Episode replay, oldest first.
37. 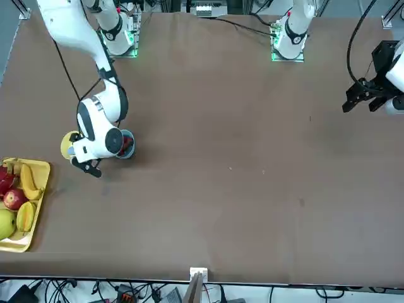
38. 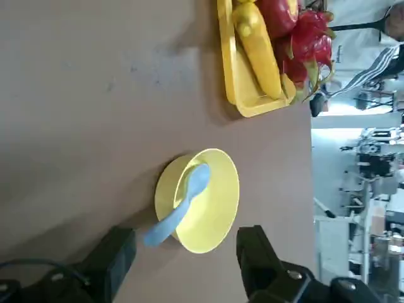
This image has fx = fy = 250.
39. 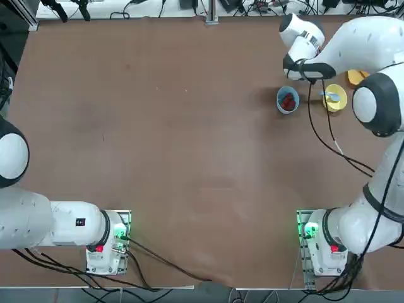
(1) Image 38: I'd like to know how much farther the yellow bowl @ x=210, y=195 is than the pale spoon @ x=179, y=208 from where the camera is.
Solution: Around 0.101 m
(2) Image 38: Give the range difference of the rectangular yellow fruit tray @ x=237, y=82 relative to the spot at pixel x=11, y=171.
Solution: Around 0.162 m
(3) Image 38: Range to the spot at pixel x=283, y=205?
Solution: Around 0.569 m
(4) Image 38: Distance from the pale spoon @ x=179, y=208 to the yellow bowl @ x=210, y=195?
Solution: Around 0.106 m
